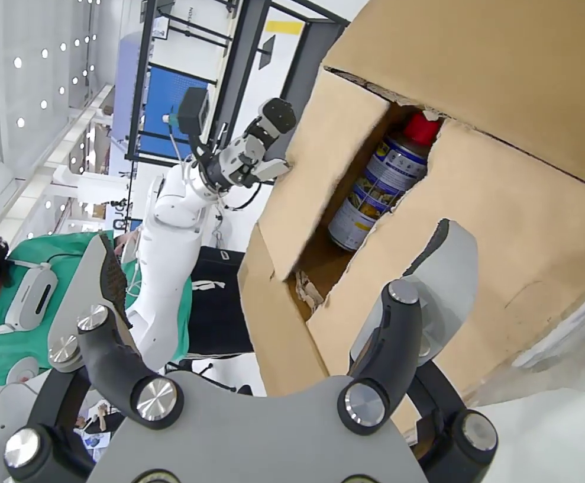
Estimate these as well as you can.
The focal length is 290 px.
[INFO] the surface at x=282, y=369 vs the surface at x=519, y=87 nearer: The surface at x=519, y=87.
[INFO] closer one (the surface at x=537, y=233, the surface at x=232, y=81): The surface at x=537, y=233.
[INFO] shallower of the surface at x=549, y=59 and the surface at x=387, y=102: The surface at x=549, y=59.
[INFO] the surface at x=461, y=466 camera distance: 3 inches.
